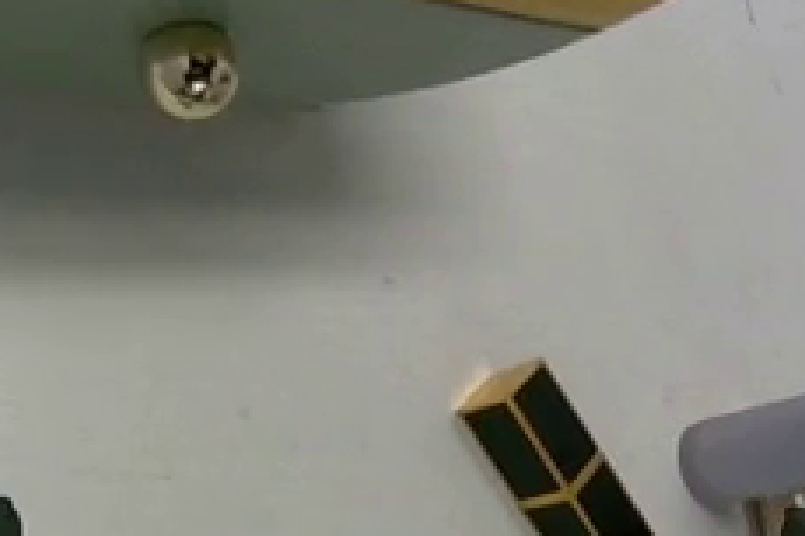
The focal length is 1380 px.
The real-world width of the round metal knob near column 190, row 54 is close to 0.8 inches.
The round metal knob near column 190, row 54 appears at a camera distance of 12.0 inches.
